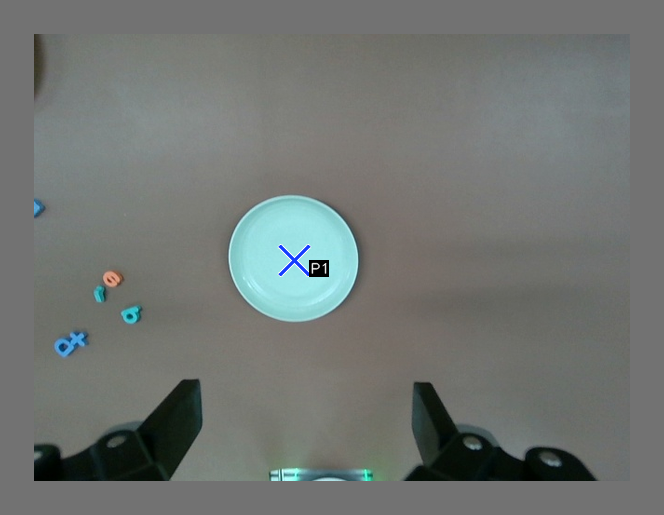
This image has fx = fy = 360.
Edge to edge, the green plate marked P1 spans 20.0 centimeters.
